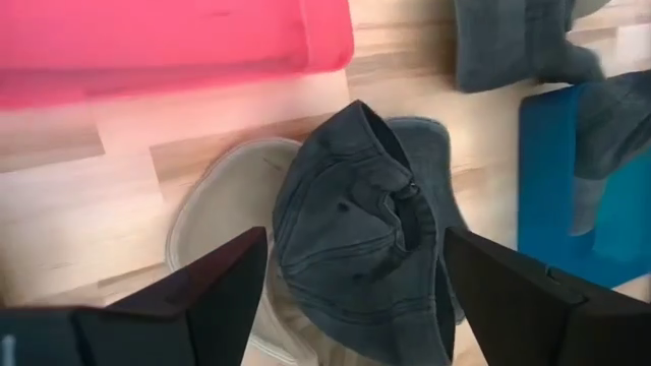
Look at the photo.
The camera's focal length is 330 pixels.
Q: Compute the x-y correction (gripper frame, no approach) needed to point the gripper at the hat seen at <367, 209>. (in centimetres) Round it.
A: Move the gripper 2 cm right and 5 cm down.
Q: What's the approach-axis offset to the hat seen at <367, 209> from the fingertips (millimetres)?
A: Approx. 137 mm.
